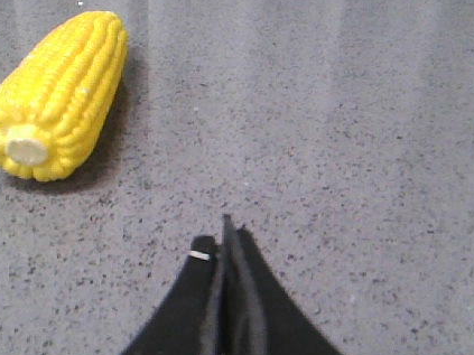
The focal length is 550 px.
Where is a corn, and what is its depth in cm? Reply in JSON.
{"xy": [45, 114], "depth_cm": 23.5}
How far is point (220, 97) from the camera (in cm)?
34.6
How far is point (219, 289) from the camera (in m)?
0.089
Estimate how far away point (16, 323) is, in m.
0.188
